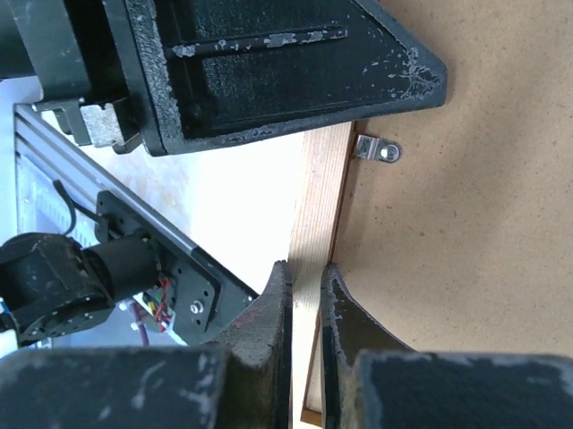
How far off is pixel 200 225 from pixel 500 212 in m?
0.300

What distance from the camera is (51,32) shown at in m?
0.085

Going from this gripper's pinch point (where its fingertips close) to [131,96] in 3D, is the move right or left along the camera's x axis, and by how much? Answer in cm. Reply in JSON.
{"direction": "left", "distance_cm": 4.6}

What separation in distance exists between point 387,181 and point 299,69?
0.189ft

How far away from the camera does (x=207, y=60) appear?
0.099m

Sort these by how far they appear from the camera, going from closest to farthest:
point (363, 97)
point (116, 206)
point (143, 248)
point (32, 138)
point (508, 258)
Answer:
point (363, 97) → point (508, 258) → point (143, 248) → point (116, 206) → point (32, 138)

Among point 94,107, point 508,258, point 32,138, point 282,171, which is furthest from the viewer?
point 32,138

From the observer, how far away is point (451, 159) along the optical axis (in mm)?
134

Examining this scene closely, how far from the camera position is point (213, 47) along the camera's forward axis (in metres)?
0.098

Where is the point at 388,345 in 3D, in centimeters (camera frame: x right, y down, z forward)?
(2.0, 2.6, 7.5)

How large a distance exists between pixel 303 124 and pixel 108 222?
0.408 m

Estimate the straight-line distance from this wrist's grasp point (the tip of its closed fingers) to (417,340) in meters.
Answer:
0.058

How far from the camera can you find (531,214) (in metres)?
0.131

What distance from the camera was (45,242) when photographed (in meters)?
0.342

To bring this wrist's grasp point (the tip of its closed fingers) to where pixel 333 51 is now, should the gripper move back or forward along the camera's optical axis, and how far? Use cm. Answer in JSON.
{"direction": "back", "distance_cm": 4.3}

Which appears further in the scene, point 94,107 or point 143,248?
point 143,248

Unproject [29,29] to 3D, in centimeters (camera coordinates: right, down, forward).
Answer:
(-5.3, -3.9, 8.5)

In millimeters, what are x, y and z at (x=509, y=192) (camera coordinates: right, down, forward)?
(80, -8, 131)

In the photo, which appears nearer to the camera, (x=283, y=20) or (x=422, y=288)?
(x=283, y=20)

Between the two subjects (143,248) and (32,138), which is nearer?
(143,248)

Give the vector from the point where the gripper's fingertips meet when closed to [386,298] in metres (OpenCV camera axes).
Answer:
(0.032, 0.014, 0.010)

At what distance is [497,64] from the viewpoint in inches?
4.74

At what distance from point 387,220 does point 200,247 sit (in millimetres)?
278

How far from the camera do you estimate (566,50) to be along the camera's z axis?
11.4cm

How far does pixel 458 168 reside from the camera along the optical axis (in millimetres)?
134

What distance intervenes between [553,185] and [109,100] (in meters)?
0.138

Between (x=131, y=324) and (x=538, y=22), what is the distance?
0.509 meters
